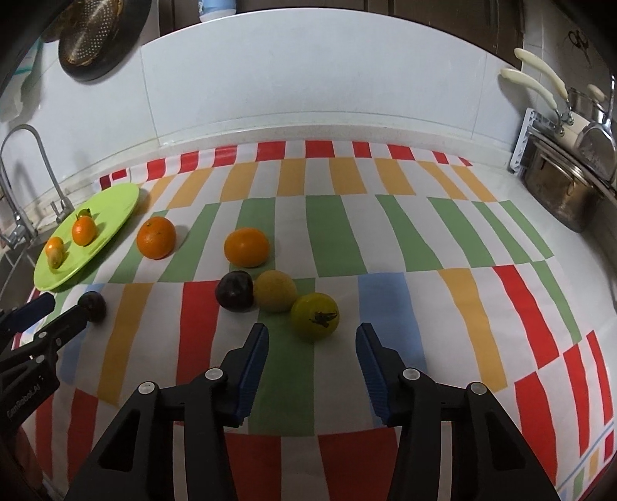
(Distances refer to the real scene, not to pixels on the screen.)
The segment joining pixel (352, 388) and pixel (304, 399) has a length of 0.03 metres.
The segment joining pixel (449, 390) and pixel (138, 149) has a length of 0.51 metres.
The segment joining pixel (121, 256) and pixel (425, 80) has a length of 0.50 metres.
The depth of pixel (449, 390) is 0.07 metres.
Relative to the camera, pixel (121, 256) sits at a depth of 0.20 metres.
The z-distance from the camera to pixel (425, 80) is 0.27 metres.
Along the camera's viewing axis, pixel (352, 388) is 0.12 metres out.
